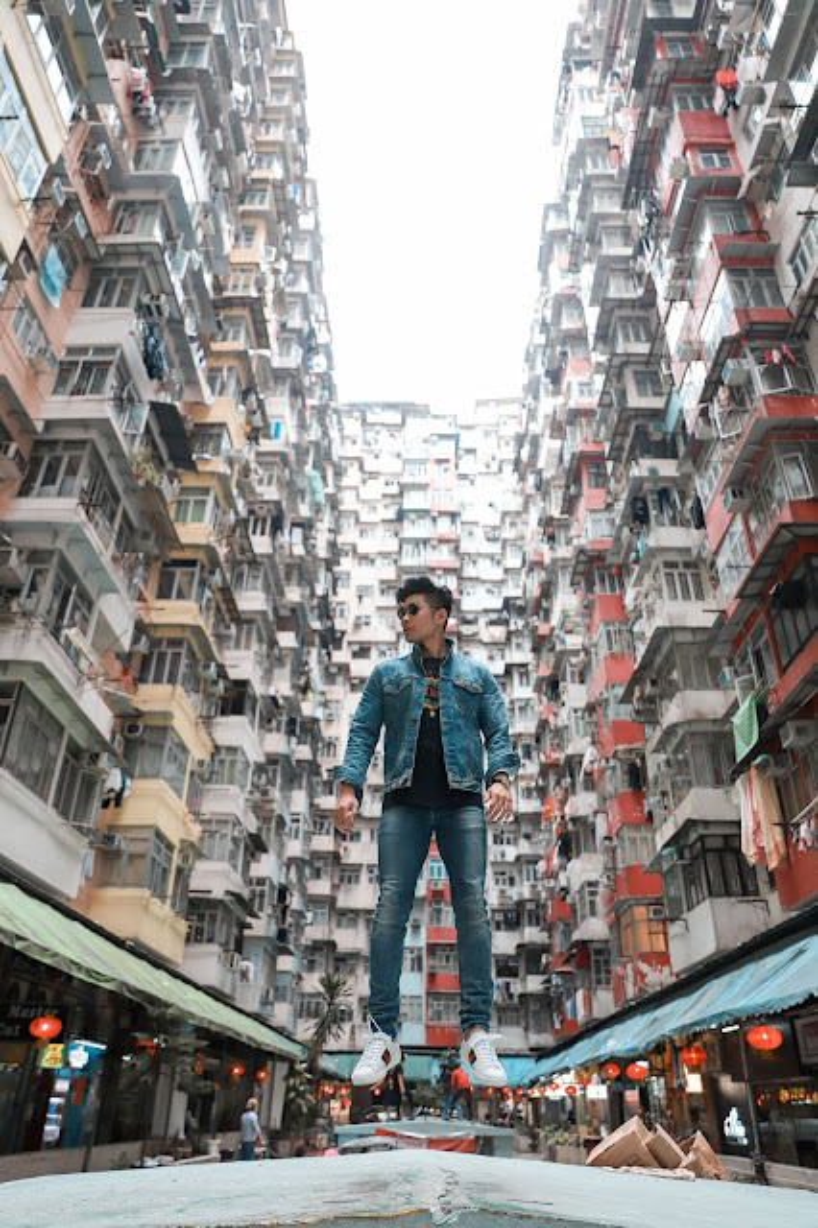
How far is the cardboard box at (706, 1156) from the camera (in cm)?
472.7
